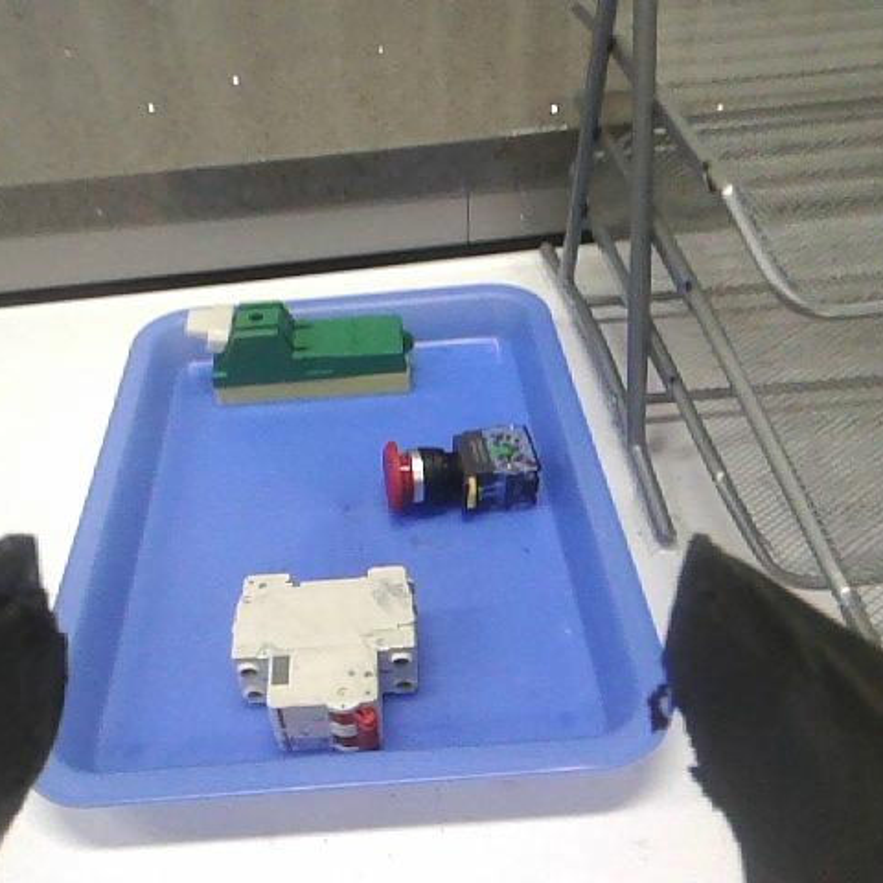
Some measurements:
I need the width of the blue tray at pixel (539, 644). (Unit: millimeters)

256 mm

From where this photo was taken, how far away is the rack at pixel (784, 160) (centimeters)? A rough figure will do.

41 cm or so.

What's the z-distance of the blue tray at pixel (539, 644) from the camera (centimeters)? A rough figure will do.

Looks like 40 cm.

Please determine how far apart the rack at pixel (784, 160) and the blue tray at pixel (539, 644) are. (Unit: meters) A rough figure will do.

Approximately 0.24 m.

